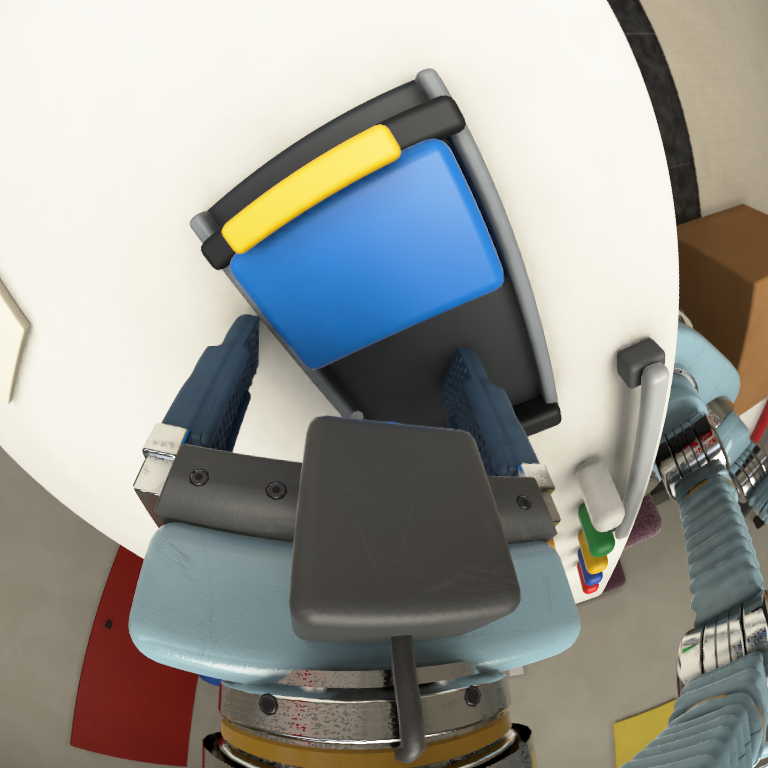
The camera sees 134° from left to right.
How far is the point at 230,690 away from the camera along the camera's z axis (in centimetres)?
3.5

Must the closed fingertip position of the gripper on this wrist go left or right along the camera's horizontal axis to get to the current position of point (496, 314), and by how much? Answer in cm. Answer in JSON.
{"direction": "right", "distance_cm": 6.7}

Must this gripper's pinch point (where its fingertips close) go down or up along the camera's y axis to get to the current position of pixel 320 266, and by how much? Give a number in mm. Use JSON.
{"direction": "up", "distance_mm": 26}

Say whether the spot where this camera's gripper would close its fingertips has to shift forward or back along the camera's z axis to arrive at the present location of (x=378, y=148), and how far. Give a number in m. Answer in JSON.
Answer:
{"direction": "back", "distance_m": 0.085}

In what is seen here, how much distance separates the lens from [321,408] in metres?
0.199

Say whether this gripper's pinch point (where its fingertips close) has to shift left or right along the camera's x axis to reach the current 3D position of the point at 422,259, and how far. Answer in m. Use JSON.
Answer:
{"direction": "right", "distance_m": 0.026}

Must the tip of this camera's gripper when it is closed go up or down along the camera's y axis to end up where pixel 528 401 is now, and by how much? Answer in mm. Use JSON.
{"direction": "down", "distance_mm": 24}

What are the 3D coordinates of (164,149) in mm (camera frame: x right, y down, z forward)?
(-101, -108, 99)

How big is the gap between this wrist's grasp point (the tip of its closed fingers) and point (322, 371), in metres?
0.019

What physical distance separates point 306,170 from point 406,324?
0.066 metres

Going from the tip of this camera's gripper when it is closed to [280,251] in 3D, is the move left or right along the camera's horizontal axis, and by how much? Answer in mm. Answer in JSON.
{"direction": "left", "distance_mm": 22}

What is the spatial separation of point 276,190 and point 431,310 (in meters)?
0.067

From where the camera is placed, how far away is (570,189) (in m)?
0.112

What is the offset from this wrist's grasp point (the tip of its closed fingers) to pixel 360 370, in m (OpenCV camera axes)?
(0.001, 0.007, 0.012)

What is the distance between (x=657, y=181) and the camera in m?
0.099

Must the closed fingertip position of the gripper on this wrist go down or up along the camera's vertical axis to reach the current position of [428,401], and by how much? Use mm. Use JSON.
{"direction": "down", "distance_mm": 24}

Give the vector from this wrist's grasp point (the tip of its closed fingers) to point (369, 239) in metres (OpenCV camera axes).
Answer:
(0.009, -0.033, -0.057)

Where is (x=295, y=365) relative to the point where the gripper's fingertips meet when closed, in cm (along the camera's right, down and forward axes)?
(-3.6, 0.4, 2.1)

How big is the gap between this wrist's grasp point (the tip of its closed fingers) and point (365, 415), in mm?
47

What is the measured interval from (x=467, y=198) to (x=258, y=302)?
83mm
